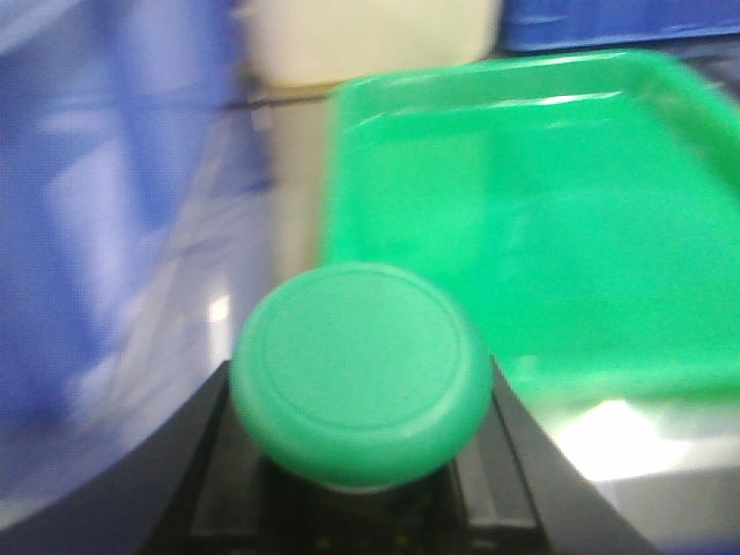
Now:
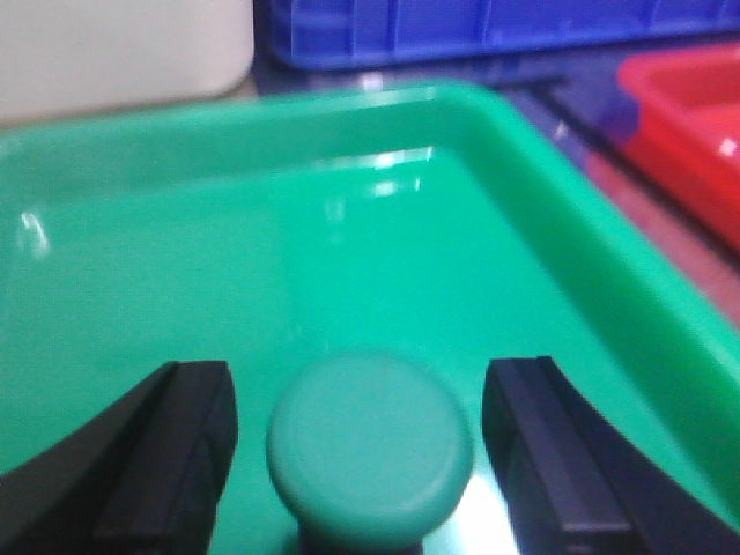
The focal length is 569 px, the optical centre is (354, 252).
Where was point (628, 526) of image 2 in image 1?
on the gripper
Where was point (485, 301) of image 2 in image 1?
[639, 200]
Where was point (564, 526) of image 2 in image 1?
on the gripper
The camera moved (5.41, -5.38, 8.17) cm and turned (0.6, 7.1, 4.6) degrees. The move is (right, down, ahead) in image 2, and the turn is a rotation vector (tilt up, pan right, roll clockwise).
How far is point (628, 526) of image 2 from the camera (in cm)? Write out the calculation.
In image 1: it moves with the camera, so can't triangulate
Depth ~ 6.6 cm
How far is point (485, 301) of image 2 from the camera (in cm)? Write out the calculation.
In image 1: (639, 200)
Lens distortion: small
Without the rotation = (639, 200) rotated by (-0.6, -7.1, -4.6) degrees = (551, 190)
Shift in y = 190 - 301 = -111 px
Pixels from centre = 190 - 252 = -62 px
Depth = (focal length * move down - pixels from centre * move ahead) / shift = (569 * (-5.38) - (-62) * 8.17) / (-111) = (-3061.22 - (-506.54)) / (-111) = -2554.68 / (-111) = 23.0 cm
